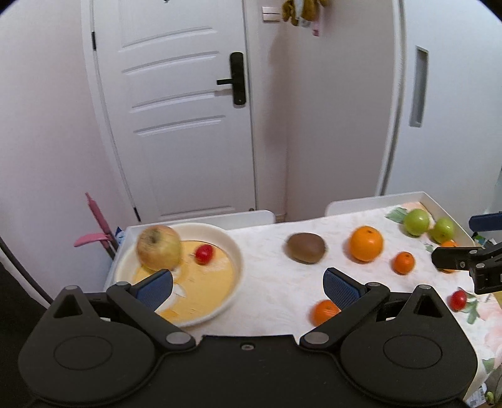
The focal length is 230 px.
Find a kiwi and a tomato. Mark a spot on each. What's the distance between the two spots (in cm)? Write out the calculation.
Kiwi: at (306, 247), depth ≈ 35.1 cm
Tomato: at (204, 254), depth ≈ 35.1 cm
Difference across the image ≈ 15.7 cm
Depth difference = 35.1 - 35.1 = 0.0 cm
Distance = √(difference across the image² + depth difference²) = √(15.7² + 0.0²) = 15.7 cm
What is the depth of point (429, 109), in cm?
39.8
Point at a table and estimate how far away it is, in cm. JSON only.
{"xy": [270, 282], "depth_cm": 33.5}
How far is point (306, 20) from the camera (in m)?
0.613
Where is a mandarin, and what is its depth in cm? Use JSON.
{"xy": [403, 261], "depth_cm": 30.9}
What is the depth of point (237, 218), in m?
0.418
